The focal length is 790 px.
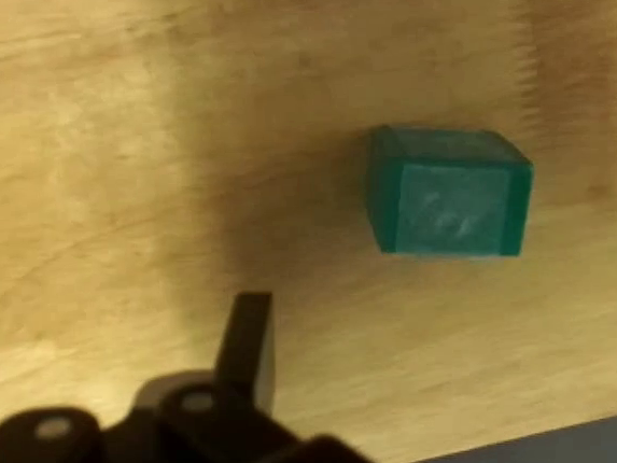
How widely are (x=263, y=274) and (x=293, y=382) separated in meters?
0.04

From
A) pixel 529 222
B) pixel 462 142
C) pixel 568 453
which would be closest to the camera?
pixel 462 142

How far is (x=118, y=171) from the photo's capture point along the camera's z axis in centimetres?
20.8

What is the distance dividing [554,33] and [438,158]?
5.3 centimetres

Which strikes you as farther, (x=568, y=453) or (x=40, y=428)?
(x=568, y=453)

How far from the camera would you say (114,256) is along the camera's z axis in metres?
0.22

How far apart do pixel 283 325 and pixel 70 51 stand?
92 millimetres

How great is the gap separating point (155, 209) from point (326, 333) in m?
0.06

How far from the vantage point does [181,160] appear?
0.681 feet

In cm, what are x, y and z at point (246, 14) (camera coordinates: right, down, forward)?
(-1.5, -5.3, 19.6)

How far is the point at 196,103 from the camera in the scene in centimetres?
20.3

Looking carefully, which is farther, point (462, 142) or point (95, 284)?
point (95, 284)

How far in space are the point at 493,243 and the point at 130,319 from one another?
103 mm

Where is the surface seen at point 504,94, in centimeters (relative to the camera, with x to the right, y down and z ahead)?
(5.1, -3.6, 20.5)

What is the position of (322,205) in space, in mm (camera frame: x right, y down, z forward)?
(4, -7, 214)

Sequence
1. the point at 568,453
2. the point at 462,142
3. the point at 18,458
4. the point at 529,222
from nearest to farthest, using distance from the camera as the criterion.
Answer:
the point at 18,458, the point at 462,142, the point at 529,222, the point at 568,453

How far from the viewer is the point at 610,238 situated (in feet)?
0.72

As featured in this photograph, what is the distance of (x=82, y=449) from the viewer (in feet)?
0.34

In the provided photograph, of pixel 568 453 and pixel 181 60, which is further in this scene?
pixel 568 453

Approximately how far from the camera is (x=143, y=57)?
198 mm

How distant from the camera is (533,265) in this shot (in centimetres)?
22.3

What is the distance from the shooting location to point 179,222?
0.701 feet

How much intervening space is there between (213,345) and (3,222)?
65mm
